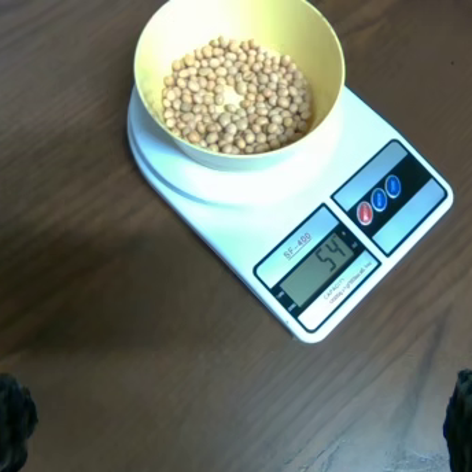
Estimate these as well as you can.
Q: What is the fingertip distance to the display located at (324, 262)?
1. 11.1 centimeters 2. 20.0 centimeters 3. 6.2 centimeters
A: 2
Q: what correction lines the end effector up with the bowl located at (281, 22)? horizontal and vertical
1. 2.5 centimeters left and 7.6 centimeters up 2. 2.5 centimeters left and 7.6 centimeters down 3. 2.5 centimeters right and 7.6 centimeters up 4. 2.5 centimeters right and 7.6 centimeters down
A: 3
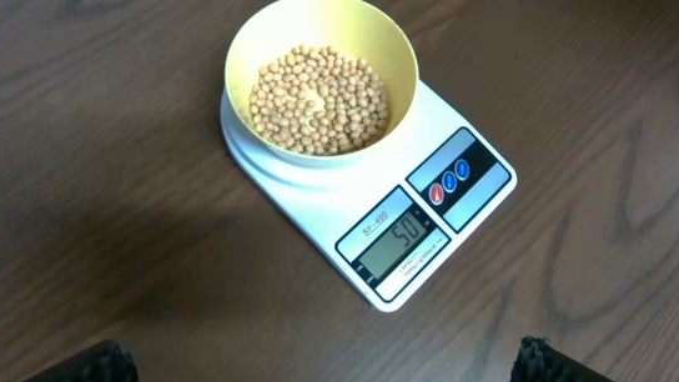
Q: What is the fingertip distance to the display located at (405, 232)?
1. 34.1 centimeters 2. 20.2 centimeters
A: 2
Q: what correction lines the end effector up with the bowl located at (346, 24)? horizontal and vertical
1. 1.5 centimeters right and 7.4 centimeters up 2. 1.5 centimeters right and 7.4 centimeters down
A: 1
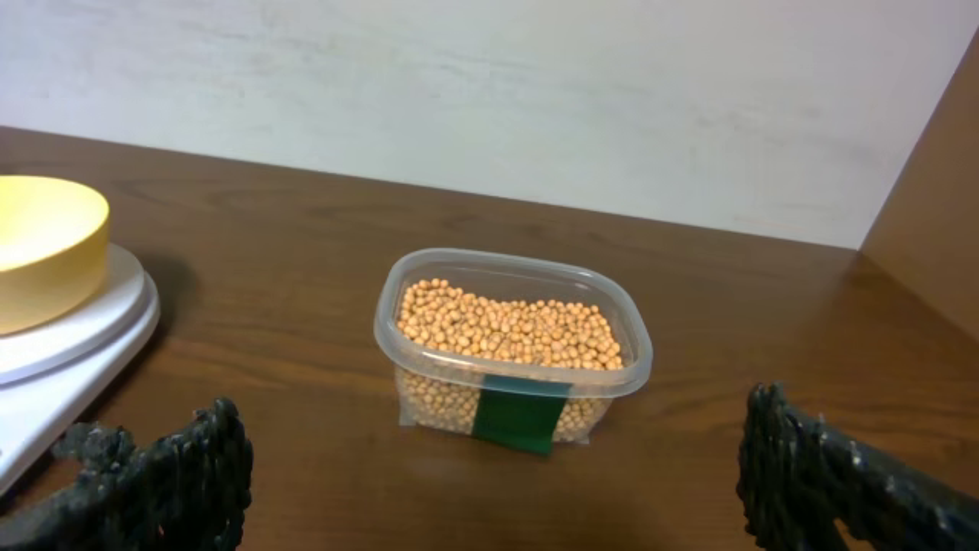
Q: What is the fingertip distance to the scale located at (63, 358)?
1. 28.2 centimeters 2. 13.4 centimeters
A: 1
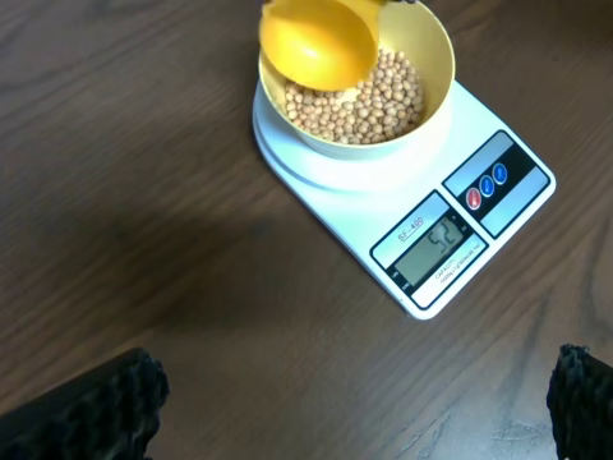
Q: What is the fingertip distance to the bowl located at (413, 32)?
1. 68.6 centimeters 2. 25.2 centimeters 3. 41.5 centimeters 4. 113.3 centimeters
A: 2
